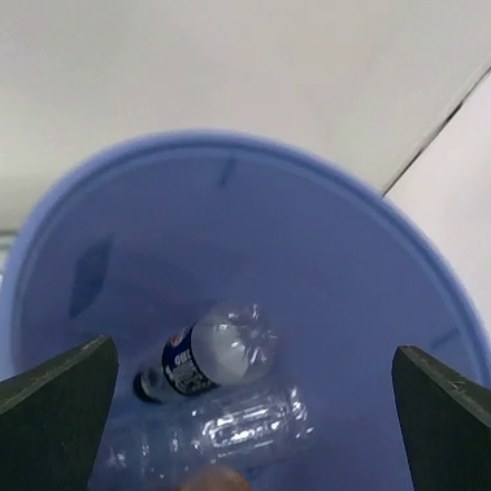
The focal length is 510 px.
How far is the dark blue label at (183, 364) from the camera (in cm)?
41.0
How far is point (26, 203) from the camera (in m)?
0.488
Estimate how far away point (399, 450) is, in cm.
29.9
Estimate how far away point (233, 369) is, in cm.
39.6
